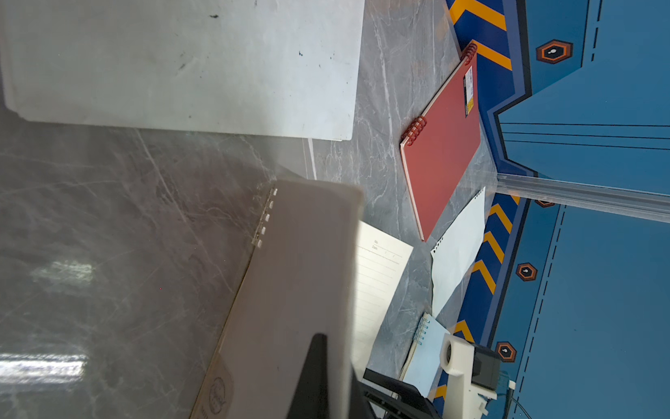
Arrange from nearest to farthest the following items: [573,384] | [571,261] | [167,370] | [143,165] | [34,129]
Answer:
[34,129]
[143,165]
[167,370]
[573,384]
[571,261]

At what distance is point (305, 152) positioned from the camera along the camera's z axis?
0.23 m

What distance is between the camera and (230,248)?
19.8 centimetres

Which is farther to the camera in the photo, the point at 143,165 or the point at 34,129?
the point at 143,165

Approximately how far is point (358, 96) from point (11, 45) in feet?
0.75

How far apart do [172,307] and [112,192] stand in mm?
77

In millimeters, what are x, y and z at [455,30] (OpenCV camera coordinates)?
(195, -273, 433)

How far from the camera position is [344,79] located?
235 mm

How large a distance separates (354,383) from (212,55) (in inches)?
6.61

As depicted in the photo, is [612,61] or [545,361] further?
[545,361]

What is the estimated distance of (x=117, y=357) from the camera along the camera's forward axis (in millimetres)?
160

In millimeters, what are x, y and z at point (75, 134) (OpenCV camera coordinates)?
(-123, -33, 125)

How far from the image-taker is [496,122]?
60.8cm

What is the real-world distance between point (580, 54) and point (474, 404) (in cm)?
45.9

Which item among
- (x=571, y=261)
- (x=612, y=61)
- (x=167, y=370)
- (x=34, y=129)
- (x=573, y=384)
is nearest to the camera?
(x=34, y=129)

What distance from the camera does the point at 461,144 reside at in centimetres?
48.2

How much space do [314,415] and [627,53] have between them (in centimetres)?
55.5

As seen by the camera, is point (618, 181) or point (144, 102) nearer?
point (144, 102)

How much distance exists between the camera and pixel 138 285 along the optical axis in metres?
0.16

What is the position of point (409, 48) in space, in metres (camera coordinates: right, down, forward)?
(0.088, -0.179, 0.316)

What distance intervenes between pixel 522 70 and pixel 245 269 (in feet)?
1.73

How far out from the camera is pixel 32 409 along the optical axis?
13.7cm

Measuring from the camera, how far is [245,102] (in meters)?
0.17
